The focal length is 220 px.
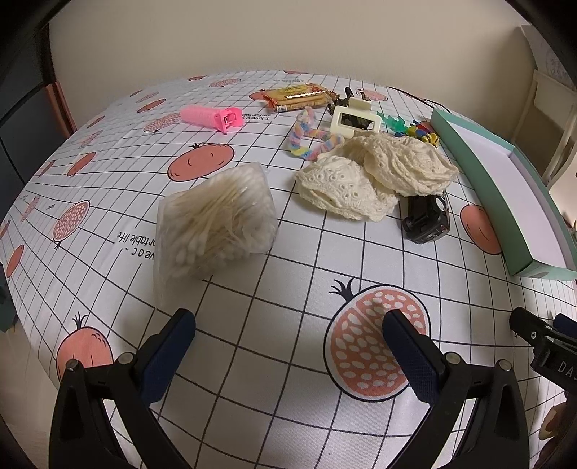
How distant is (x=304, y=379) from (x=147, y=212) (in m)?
0.167

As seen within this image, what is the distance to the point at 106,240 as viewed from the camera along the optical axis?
0.460 feet

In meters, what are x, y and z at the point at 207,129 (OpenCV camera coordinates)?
(-0.099, -0.146, 0.232)

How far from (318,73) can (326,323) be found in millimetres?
539

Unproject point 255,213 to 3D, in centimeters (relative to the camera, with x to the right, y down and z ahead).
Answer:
(-1.9, -2.0, 12.6)

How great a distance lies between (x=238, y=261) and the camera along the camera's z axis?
130 millimetres

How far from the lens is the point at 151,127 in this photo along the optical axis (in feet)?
0.857

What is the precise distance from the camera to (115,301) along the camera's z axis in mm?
112

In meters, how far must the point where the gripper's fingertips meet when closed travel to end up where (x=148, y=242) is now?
0.108

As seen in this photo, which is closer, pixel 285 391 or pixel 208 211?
pixel 285 391

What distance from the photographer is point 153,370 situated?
6.1 centimetres

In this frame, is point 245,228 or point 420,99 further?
point 420,99

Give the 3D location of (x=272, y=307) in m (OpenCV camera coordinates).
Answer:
(-0.008, 0.031, 0.114)

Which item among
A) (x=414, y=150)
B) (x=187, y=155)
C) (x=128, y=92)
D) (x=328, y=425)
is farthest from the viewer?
(x=128, y=92)

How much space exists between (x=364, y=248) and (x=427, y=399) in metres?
0.096

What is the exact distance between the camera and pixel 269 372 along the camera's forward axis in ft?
0.313

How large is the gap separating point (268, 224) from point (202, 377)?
94 mm

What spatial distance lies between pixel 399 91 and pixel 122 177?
0.548m

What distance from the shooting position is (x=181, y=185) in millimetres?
171

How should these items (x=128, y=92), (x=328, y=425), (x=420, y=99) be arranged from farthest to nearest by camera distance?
(x=128, y=92), (x=420, y=99), (x=328, y=425)

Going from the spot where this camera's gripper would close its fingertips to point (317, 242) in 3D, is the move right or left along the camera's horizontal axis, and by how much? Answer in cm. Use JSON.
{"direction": "right", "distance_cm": 1.8}

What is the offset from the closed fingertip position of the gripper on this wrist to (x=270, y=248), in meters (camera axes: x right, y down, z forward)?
(-0.010, -0.035, 0.004)

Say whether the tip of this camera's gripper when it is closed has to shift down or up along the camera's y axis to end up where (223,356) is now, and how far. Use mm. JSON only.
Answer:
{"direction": "down", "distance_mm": 20}

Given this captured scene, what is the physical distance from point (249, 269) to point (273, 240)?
0.078 ft

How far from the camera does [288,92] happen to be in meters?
0.234

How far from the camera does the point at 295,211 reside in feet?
0.497
